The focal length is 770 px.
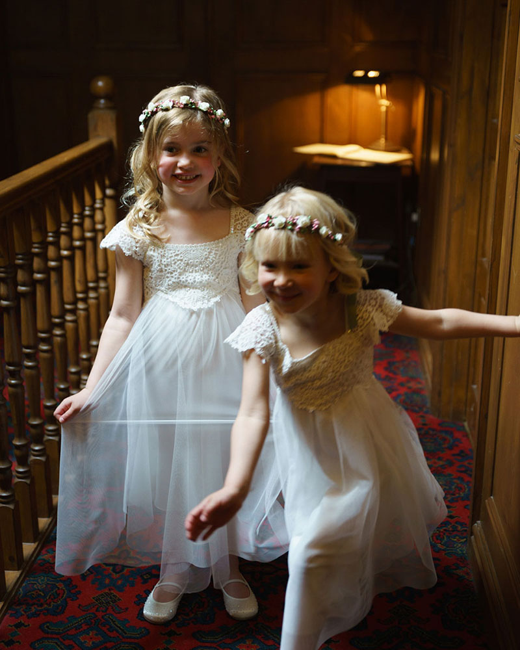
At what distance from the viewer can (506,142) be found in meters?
1.87

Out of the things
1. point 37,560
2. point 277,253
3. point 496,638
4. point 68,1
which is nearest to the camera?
point 277,253

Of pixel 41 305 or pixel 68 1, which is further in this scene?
pixel 68 1

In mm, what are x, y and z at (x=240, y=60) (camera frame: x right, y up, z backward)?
(-118, 1578, -4625)

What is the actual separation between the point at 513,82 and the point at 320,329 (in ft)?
2.58

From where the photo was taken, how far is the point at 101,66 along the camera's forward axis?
4.68 meters

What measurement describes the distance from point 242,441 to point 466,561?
3.43 feet

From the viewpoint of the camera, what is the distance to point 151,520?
6.42ft

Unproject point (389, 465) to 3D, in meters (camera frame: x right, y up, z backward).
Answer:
(0.28, -0.30, -1.67)

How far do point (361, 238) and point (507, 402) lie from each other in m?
3.03

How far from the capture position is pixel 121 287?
2025 mm

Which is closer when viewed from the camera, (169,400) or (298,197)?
(298,197)

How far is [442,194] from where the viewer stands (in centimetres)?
309

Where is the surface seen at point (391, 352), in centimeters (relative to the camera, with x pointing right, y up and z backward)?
(66, -14, -386)

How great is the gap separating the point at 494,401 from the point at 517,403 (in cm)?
21

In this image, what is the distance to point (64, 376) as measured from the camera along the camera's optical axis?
8.40 feet

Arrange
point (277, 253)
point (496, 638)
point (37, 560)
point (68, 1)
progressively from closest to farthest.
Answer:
point (277, 253) → point (496, 638) → point (37, 560) → point (68, 1)

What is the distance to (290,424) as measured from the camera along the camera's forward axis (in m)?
1.65

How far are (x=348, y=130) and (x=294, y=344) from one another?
3.37 metres

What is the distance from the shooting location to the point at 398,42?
4.51 metres

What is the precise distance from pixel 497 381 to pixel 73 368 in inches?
56.9

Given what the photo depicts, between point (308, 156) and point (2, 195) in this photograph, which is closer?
point (2, 195)

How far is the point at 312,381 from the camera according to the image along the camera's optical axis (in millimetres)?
1608
